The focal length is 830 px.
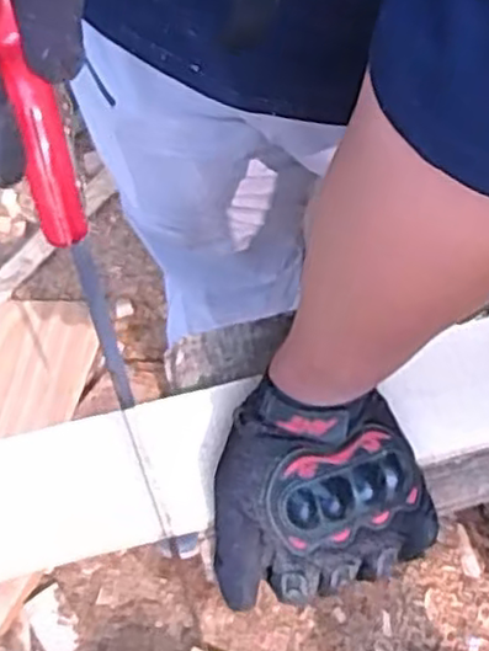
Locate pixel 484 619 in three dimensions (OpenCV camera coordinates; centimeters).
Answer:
(32.3, 38.8, 114.2)

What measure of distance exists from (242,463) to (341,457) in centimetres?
5.8

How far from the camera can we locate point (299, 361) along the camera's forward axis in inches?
18.29

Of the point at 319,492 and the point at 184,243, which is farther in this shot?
the point at 184,243

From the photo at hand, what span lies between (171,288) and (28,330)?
1.193ft

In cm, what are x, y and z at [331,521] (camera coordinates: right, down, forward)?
(5.1, 10.9, 48.6)

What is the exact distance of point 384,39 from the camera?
27.0 cm

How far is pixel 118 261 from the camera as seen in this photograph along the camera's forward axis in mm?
1342

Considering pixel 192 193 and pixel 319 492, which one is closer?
pixel 319 492

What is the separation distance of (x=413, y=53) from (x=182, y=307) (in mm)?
777

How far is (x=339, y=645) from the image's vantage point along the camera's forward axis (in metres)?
1.117

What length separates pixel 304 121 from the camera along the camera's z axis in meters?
0.528

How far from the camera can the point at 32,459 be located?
56.1 cm

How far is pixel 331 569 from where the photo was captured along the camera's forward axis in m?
0.505

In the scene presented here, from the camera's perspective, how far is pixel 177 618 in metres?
1.153

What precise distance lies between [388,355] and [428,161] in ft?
0.504

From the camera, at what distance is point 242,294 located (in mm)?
912

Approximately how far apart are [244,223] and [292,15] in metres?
0.384

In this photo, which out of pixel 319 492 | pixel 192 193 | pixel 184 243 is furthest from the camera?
pixel 184 243

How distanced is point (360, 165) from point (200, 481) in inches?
10.80

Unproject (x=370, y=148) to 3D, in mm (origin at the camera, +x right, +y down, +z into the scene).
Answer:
(49, -69, 317)

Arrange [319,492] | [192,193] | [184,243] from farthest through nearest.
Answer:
[184,243]
[192,193]
[319,492]

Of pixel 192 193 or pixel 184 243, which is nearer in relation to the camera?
pixel 192 193
